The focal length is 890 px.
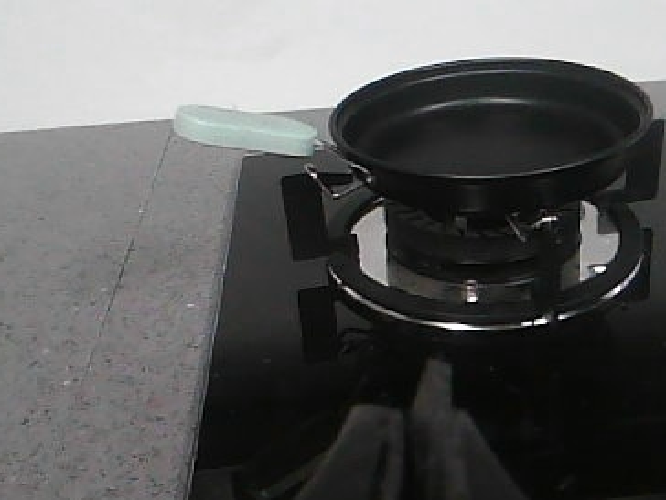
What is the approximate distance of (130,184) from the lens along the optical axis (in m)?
0.653

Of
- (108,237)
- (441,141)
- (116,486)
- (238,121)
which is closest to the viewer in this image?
(116,486)

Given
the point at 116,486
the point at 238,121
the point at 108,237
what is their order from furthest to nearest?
the point at 108,237, the point at 238,121, the point at 116,486

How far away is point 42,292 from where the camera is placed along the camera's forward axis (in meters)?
0.527

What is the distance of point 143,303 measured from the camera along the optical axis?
50.6 cm

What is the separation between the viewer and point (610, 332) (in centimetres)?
42.7

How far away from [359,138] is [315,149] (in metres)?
0.060

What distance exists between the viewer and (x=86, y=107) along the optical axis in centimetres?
75.8

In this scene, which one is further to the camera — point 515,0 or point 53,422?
point 515,0

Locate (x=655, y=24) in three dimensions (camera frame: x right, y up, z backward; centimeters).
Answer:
(26.8, 18.7, -73.1)

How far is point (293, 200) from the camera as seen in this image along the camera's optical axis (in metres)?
0.475

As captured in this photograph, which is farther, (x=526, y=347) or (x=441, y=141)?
(x=441, y=141)

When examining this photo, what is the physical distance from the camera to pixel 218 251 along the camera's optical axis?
1.813 ft

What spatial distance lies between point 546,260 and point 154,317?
0.210m

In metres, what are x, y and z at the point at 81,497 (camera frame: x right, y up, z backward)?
(-0.101, -0.100, -0.374)

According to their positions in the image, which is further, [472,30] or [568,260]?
[472,30]

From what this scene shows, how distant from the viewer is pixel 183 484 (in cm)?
37.3

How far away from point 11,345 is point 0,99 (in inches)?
13.20

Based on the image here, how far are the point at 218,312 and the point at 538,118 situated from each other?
0.701ft

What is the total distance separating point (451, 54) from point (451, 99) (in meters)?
0.222

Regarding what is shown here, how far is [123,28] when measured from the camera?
2.381 feet

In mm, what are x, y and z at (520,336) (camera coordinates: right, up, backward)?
(91, -42, -431)

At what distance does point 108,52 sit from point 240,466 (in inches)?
18.01
